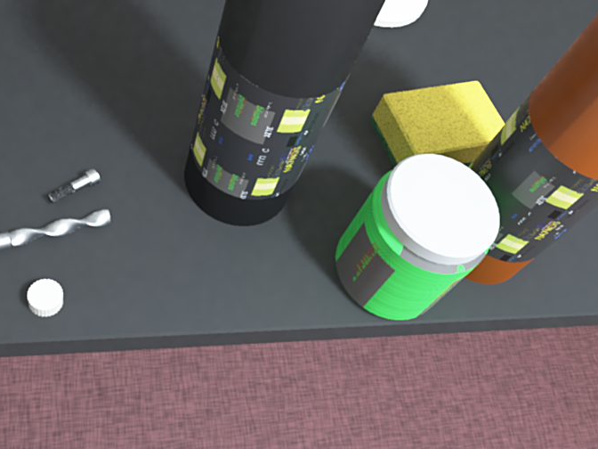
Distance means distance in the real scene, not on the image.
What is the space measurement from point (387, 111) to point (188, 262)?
227mm

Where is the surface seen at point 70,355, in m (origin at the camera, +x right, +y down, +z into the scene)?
(-0.376, 0.216, 1.121)

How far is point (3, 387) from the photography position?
3.498ft

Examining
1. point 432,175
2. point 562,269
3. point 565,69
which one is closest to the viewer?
point 565,69

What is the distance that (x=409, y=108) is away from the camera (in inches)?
23.98

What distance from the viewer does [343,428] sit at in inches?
46.87

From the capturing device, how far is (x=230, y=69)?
1.369 ft

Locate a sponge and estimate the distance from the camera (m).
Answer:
[437, 122], 0.610 m

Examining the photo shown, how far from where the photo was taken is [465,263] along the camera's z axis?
0.471 m

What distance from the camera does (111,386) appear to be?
111.5 centimetres

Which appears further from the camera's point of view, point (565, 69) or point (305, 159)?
point (305, 159)

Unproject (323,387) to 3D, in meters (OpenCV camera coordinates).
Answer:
(0.043, 0.287, 1.218)

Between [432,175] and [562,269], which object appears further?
[562,269]

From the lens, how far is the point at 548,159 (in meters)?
0.456

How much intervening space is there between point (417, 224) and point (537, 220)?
0.100 m

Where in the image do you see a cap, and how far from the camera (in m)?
(45, 297), 0.457 m

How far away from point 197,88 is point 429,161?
0.226 metres

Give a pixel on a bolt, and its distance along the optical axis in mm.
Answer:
(76, 185), 508 mm

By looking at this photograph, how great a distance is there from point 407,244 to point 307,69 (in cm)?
13.8

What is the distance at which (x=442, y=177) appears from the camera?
0.483 meters
